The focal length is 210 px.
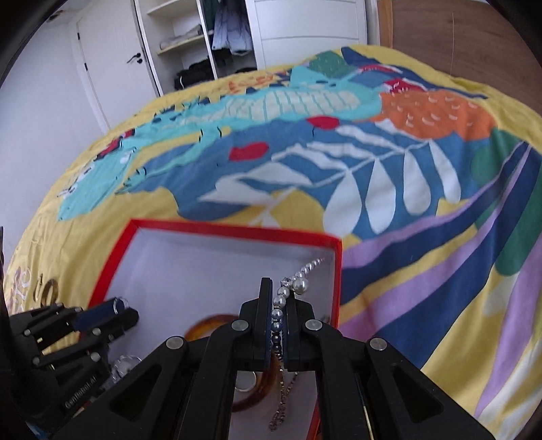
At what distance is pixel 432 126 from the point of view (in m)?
0.228

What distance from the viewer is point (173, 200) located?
0.239 metres

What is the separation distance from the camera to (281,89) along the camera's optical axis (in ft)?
1.604

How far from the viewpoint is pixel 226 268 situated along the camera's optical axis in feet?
0.574

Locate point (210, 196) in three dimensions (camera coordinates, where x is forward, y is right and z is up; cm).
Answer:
(22.1, -7.3, 3.8)

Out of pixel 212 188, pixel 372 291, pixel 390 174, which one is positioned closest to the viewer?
pixel 372 291

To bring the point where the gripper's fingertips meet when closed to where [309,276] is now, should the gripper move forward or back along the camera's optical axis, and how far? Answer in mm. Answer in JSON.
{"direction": "forward", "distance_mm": 28}

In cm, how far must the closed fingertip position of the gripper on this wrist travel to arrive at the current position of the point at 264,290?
3.1

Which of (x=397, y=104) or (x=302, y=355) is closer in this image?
(x=302, y=355)

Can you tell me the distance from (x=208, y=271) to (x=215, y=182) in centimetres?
12.6

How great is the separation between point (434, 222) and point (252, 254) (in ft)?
0.574

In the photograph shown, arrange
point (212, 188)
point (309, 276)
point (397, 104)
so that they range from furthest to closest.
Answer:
point (397, 104) > point (212, 188) > point (309, 276)

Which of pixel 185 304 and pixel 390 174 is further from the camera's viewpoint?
pixel 390 174

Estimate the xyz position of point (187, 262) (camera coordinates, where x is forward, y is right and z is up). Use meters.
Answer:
(0.184, -0.083, -0.030)

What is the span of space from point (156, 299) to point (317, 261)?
0.149m

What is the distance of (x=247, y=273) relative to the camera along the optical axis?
17.0 cm

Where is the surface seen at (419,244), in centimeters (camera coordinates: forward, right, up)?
(14.7, 12.2, -1.2)

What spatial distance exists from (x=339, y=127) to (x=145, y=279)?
0.344m

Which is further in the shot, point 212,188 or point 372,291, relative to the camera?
point 212,188

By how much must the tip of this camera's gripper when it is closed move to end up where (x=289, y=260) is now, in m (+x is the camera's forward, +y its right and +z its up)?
(0.038, 0.010, 0.013)

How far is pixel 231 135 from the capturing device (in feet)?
1.094

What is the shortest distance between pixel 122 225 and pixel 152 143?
0.281 m

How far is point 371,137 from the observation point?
26.9cm

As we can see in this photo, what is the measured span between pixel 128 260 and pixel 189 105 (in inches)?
23.36

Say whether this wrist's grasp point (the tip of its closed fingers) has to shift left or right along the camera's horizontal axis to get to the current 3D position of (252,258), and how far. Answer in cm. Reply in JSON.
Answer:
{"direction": "left", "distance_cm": 2.1}

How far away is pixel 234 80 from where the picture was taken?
73.9 centimetres

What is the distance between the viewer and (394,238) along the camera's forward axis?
160 mm
